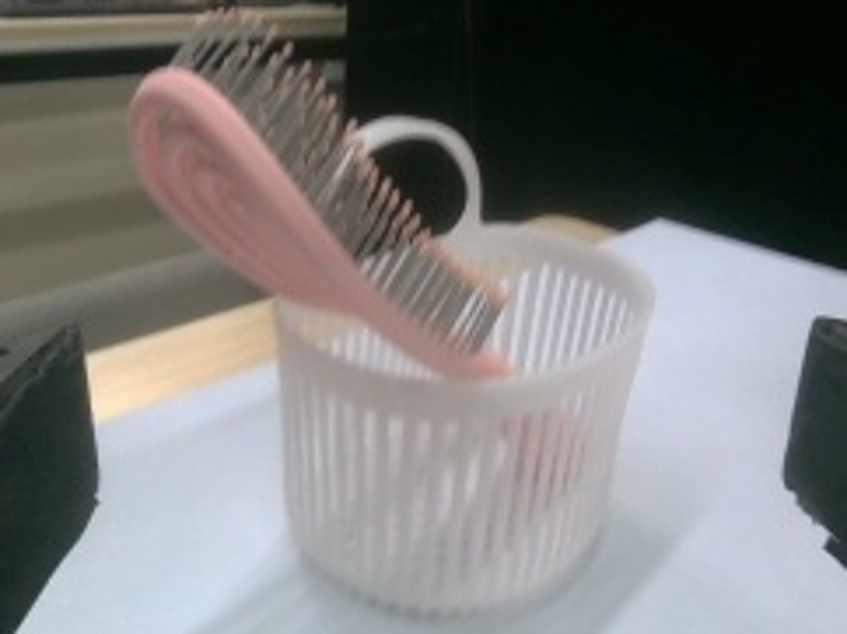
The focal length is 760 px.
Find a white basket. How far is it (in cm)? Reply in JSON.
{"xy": [449, 471], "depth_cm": 21.1}
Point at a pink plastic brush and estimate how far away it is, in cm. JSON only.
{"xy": [264, 176], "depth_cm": 14.9}
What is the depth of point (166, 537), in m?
0.271
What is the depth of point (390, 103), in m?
1.428
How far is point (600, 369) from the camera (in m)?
0.218
